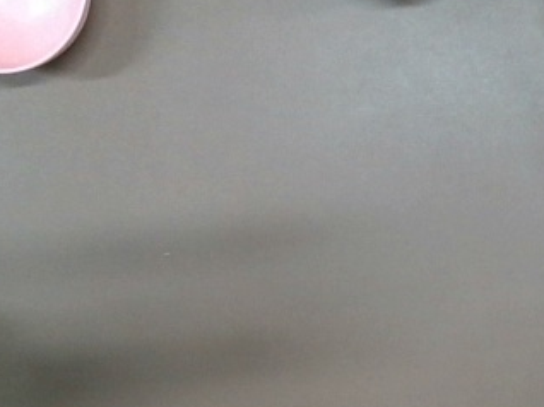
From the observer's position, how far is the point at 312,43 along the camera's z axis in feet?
1.78

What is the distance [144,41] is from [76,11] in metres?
0.06

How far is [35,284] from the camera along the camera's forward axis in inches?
22.93

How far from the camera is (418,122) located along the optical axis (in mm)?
539

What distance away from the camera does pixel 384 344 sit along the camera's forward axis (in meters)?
0.56

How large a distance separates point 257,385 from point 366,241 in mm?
159

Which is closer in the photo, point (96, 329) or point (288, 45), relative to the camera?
point (288, 45)

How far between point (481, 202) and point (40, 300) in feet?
1.26

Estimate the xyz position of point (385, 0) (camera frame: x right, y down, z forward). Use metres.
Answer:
(0.091, -0.159, 0.533)

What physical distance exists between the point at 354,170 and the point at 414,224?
0.223ft

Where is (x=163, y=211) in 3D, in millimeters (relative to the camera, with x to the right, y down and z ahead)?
(-89, 7, 566)

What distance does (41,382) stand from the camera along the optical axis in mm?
592

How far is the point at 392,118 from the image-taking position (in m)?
0.54

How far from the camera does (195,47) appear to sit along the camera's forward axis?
55.0cm

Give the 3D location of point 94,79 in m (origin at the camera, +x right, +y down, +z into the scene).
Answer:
(-0.139, -0.097, 0.560)

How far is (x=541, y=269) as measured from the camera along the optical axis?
21.33 inches

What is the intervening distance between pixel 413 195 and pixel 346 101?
9.4 centimetres

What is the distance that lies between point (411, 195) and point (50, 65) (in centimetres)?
30.8

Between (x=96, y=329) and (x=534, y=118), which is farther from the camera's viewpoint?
(x=96, y=329)

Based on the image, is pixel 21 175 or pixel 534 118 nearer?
pixel 534 118

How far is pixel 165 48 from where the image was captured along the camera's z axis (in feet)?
1.81
